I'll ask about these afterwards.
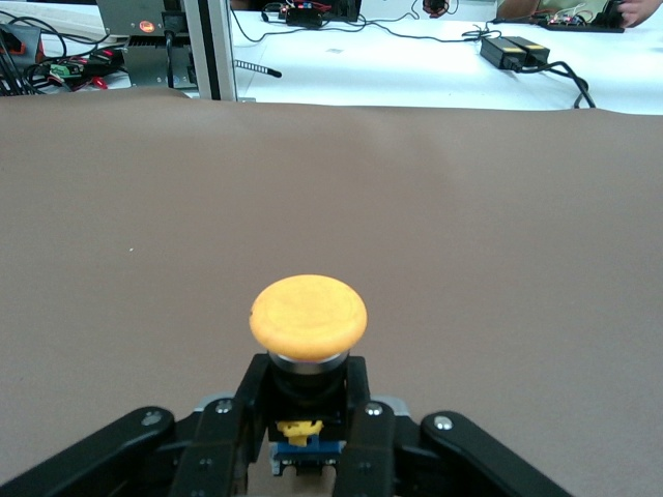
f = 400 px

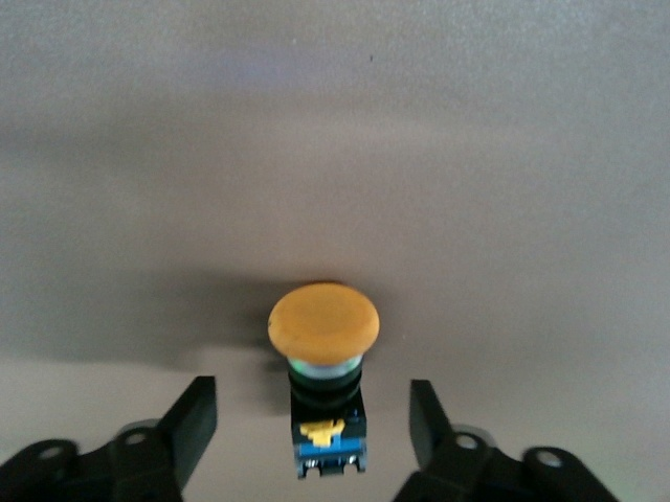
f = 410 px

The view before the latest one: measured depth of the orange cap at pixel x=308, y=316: 12.2 centimeters
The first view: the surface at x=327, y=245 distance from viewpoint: 29.9 centimeters
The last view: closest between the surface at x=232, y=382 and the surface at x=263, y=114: the surface at x=263, y=114
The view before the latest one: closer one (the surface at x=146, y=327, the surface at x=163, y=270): the surface at x=146, y=327
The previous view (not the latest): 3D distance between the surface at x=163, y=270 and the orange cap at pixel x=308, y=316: 18.6 centimeters
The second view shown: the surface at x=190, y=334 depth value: 16.3 centimeters
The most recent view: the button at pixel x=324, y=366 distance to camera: 13.9 centimeters
